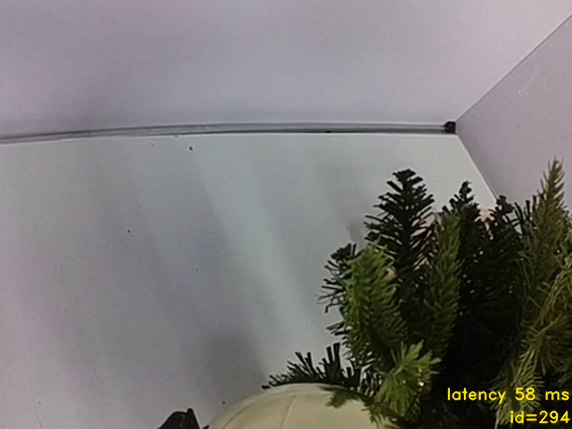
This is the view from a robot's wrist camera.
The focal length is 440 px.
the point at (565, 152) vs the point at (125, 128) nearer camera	the point at (125, 128)
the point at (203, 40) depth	45 cm
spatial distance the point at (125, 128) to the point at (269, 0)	23 cm
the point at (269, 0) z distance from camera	43 cm
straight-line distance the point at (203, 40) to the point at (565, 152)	70 cm
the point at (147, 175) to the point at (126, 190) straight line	3 cm
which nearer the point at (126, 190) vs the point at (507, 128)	the point at (126, 190)
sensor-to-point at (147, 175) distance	48 cm
